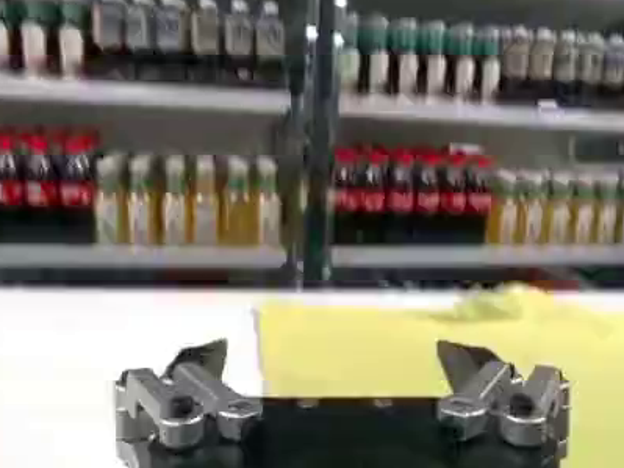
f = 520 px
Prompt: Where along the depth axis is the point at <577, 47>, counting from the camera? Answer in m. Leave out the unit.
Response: 1.33

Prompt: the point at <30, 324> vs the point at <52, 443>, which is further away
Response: point at <30, 324>

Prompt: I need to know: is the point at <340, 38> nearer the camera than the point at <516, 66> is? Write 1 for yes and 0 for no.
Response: 1

